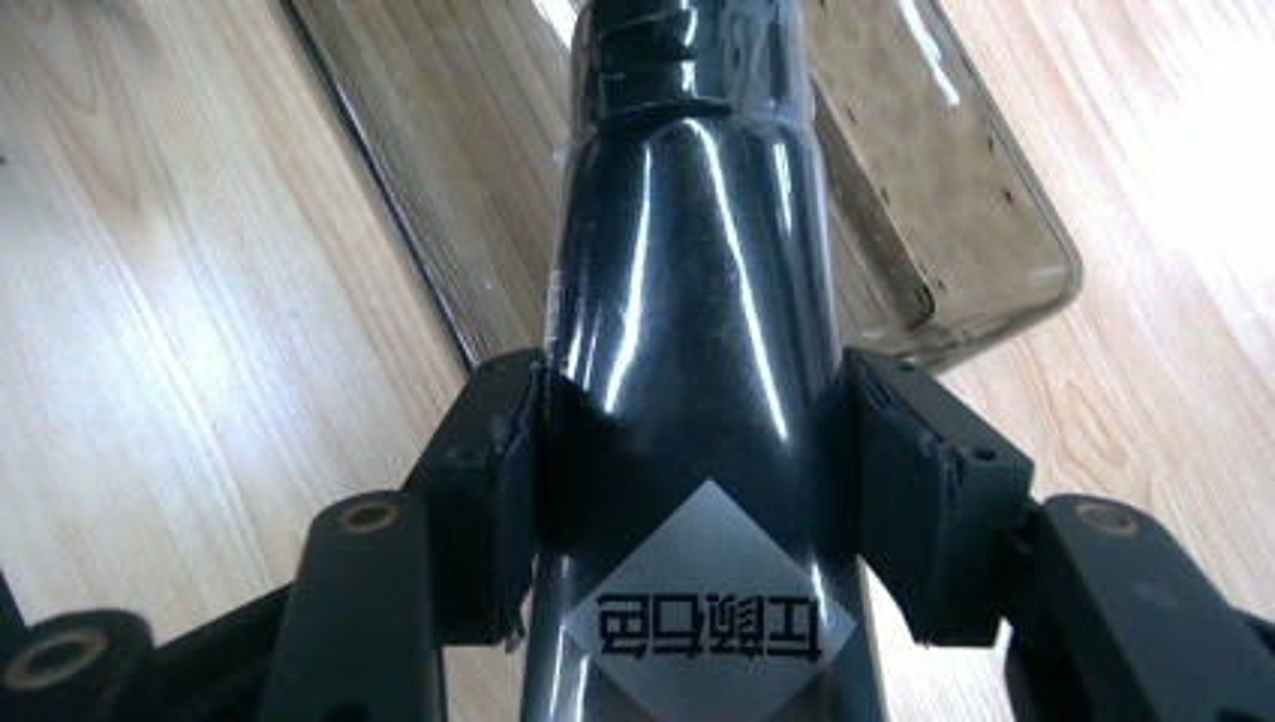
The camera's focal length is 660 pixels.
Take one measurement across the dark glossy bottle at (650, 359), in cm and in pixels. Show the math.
True size ≈ 3.9 cm
Opposite edges: (548, 359), (837, 359)
Size in the image = 837 - 548 = 289 px
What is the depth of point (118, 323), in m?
0.240
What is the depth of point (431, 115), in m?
0.243
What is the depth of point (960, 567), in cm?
7.2
